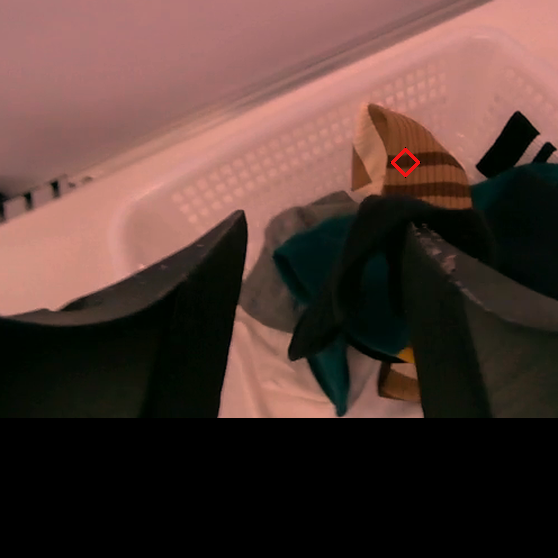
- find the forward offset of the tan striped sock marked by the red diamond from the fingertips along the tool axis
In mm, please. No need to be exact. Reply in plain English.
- Ignoring sideways offset, the tan striped sock marked by the red diamond is ahead of the fingertips along the gripper's pointing direction by 141 mm.
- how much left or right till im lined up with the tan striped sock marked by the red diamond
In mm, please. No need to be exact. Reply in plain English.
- The off-center distance of the tan striped sock marked by the red diamond from the gripper centerline is 62 mm right.
